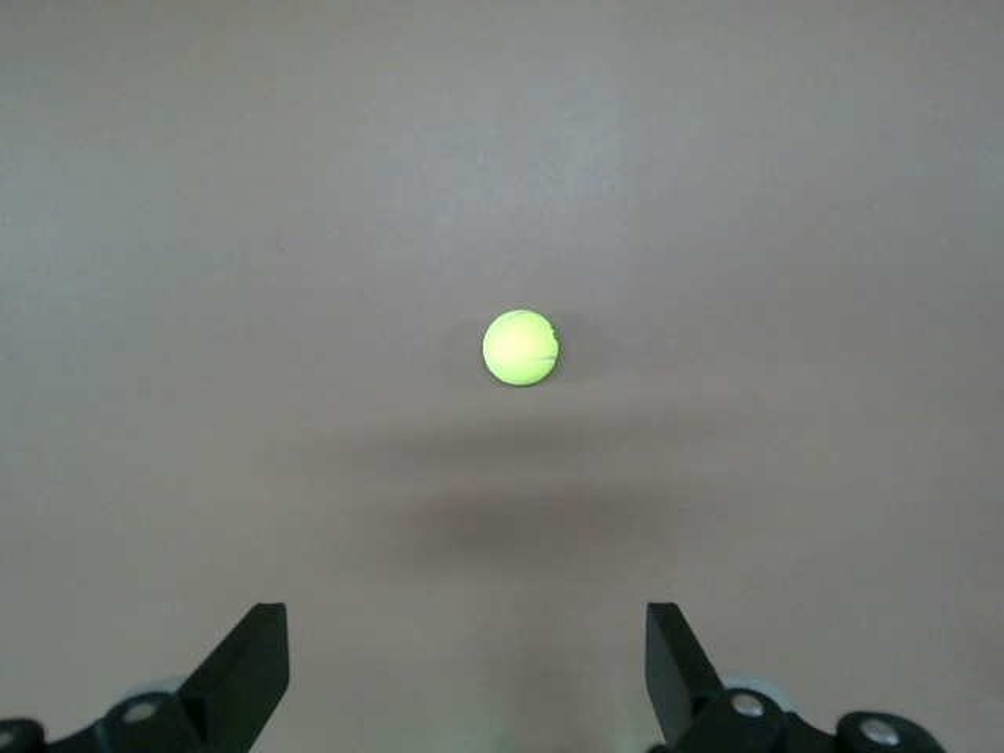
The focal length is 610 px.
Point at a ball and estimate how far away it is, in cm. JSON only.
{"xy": [523, 347], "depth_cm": 52.5}
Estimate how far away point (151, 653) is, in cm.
63.6
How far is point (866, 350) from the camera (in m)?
0.548
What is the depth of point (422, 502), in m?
0.593
